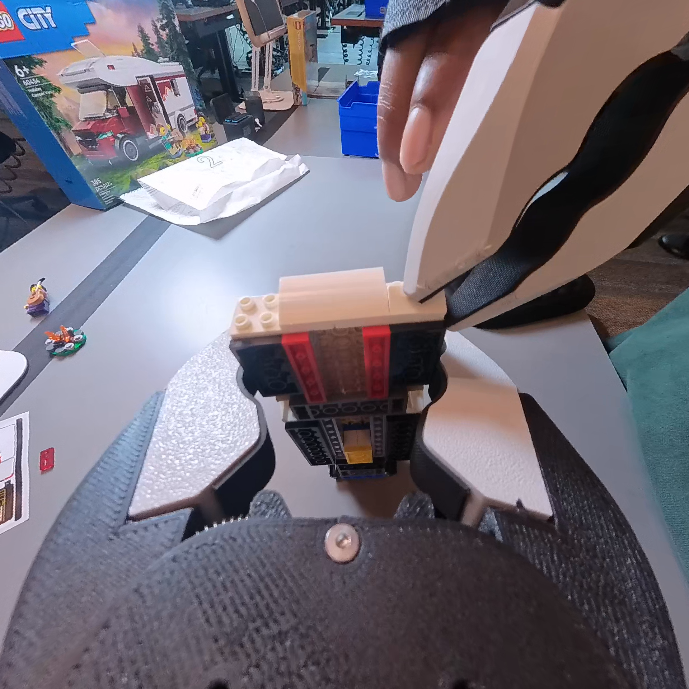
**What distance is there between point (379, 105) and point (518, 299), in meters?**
0.073m.

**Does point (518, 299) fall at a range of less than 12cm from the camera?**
Yes.

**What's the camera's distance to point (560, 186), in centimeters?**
8.1cm.

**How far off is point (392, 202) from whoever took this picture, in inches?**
19.3in.

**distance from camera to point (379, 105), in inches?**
3.6in.

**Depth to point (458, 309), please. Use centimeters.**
8.6cm.

